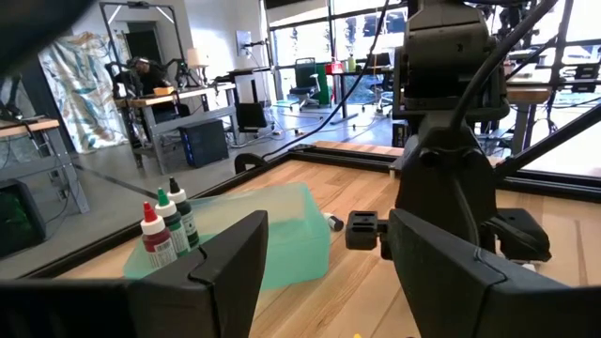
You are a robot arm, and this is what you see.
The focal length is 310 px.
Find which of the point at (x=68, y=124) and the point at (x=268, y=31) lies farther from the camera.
point at (x=268, y=31)
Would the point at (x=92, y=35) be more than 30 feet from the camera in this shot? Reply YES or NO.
NO
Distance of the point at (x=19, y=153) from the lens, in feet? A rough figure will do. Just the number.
9
